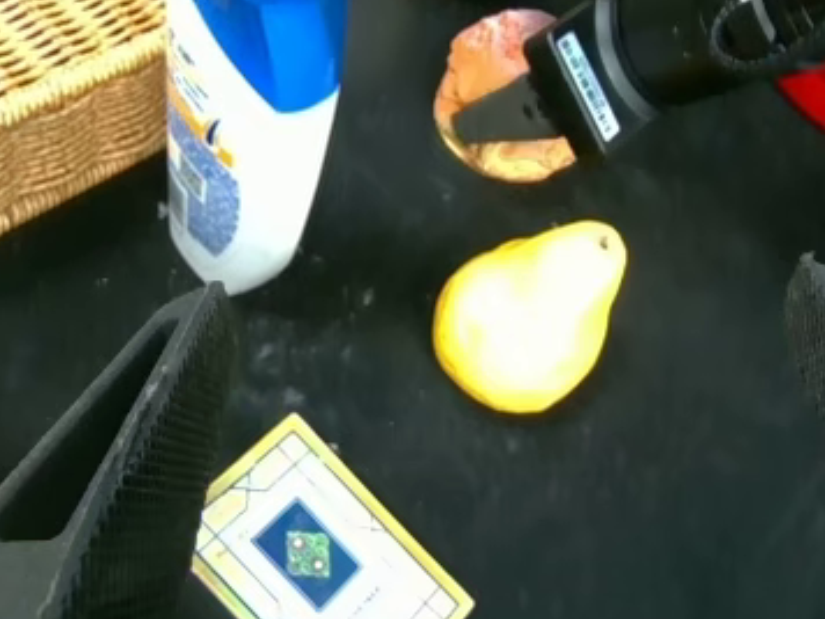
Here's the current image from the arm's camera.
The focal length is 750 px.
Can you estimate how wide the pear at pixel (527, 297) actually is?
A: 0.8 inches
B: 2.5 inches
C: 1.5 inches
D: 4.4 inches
B: 2.5 inches
